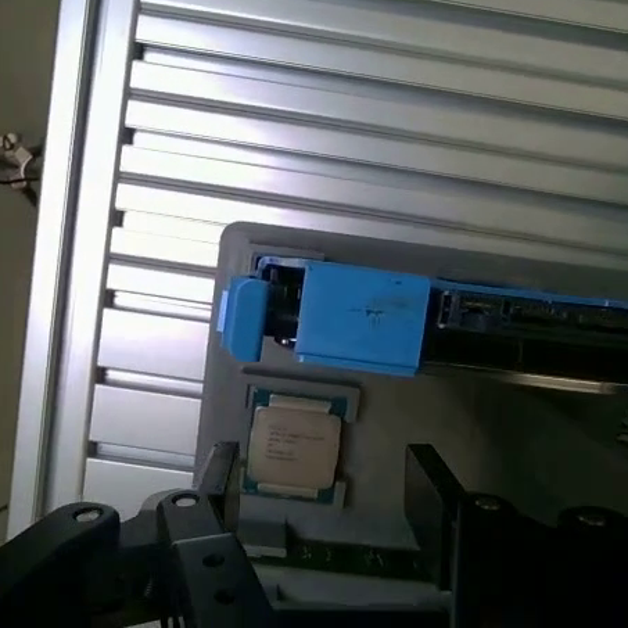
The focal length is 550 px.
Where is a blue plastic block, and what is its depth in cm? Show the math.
Location: (361, 315)
Endpoints: (299, 309), (423, 327)
Size in pixels = √((423 - 299)² + (327 - 309)²) = 125 px
Real size ≈ 2.5 cm
Distance from the camera = focal length · real size / size in pixels = 550 · 2.5 / 125 = 11.0 cm
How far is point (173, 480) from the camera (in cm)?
27.5
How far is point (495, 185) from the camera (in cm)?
26.4
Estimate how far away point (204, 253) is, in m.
0.27
